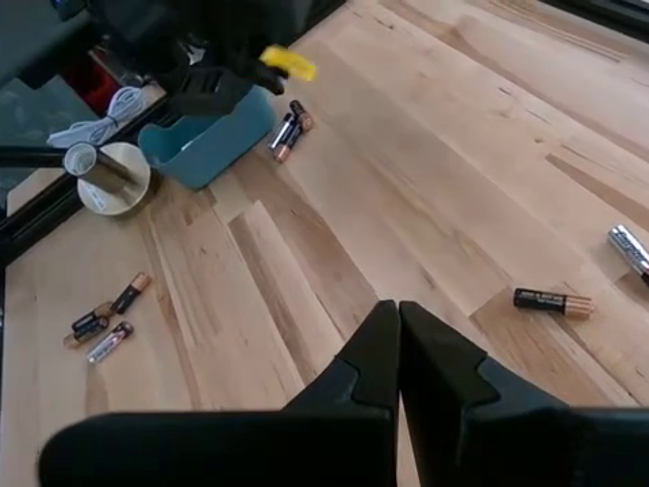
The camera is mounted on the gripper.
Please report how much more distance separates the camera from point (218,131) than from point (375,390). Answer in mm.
about 436 millimeters

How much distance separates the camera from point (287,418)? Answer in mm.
about 35 millimeters

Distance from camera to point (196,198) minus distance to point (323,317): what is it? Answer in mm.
about 163 millimeters

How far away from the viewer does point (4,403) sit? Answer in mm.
about 501 millimeters

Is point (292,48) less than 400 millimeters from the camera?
no

